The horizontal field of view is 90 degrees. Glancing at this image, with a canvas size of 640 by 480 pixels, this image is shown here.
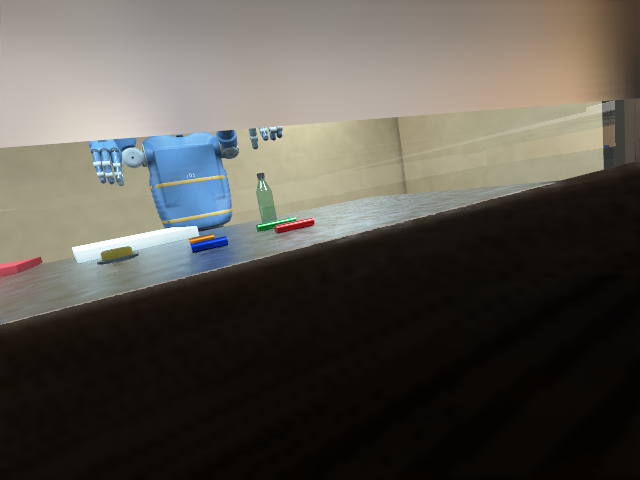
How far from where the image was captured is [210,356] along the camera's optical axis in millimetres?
134

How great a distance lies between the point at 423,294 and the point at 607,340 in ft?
0.236

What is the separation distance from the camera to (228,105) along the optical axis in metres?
0.227

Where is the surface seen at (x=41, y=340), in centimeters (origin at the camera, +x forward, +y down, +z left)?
(19.2, 6.0, 16.6)

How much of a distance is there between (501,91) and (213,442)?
404 mm

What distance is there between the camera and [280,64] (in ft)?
0.560

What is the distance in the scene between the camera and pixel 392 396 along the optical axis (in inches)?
3.57

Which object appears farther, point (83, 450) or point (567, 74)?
point (567, 74)

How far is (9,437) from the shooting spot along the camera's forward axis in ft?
0.336

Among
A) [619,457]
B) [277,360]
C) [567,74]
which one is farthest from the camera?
[567,74]

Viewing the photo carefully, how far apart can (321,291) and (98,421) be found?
118 millimetres

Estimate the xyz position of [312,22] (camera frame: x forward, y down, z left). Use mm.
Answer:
(133, -90, 3)

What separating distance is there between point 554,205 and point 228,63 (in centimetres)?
34.9

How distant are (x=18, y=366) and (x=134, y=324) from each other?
0.052 metres

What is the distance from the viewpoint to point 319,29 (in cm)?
14.0

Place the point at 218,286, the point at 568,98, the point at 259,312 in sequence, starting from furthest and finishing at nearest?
the point at 568,98 > the point at 218,286 > the point at 259,312

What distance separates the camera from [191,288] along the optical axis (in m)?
0.255

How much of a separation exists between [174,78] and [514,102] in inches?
17.51

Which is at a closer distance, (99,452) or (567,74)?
(99,452)

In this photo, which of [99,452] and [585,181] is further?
[585,181]

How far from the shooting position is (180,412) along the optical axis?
0.328 ft

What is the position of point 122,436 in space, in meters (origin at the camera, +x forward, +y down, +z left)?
(0.094, 0.057, 0.058)

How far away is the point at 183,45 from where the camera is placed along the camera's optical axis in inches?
5.27
